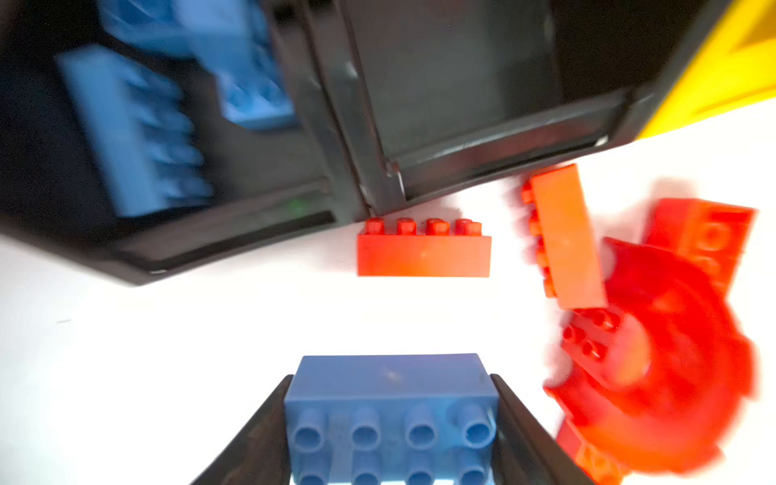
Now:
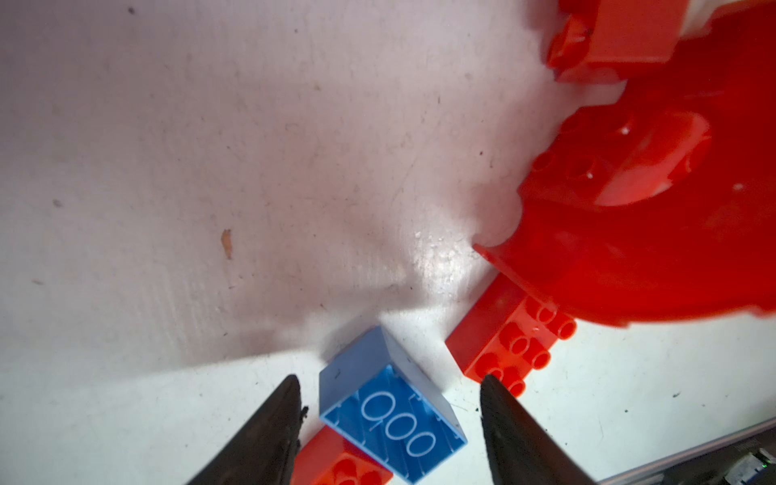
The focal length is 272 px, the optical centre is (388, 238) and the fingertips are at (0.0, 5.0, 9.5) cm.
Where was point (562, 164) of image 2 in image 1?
[578, 341]
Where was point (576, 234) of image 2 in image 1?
[601, 394]
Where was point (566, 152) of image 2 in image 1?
[580, 330]
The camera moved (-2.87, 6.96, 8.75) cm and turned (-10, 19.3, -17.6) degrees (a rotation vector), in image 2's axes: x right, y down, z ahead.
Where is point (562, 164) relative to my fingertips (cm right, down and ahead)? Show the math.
Same point in image 1: (578, 341)
Lens distortion: small, but non-square pixels can throw off triangulation
Estimated depth ≈ 9.6 cm
Right of the camera = (x − centre x) × depth / focal length = (562 − 388) × 9.6 / 272 = 6.1 cm
Down from the camera = (y − centre y) × depth / focal length = (164 − 238) × 9.6 / 272 = -2.6 cm
Offset = (right, down, depth) − fingertips = (6.1, -2.6, 9.6) − (0.0, 5.0, 9.5) = (6.1, -7.6, 0.1) cm
Would the fingertips close on that exact spot? no
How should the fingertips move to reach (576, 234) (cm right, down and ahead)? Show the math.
Same point in image 1: (601, 394)
Lens distortion: small
With the camera's turn undone = (601, 394) rotated by (10, -19.3, 17.6) degrees = (435, 351)
Parallax in x = 435 − 576 = -141 px
Pixels from centre = 435 − 388 = 47 px
Depth = (focal length × move right − pixels from centre × move ahead) / parallax = (272 × (-2.87) − 47 × 8.75) / (-141) = (-780.64 − 411.25) / (-141) = -1191.89 / (-141) = 8.5 cm
Right of the camera = (x − centre x) × depth / focal length = (576 − 388) × 8.5 / 272 = 5.9 cm
Down from the camera = (y − centre y) × depth / focal length = (234 − 238) × 8.5 / 272 = -0.1 cm
Offset = (right, down, depth) − fingertips = (5.9, -0.1, 8.5) − (0.0, 5.0, 9.5) = (5.9, -5.1, -1.0) cm
Would the fingertips close on that exact spot? no
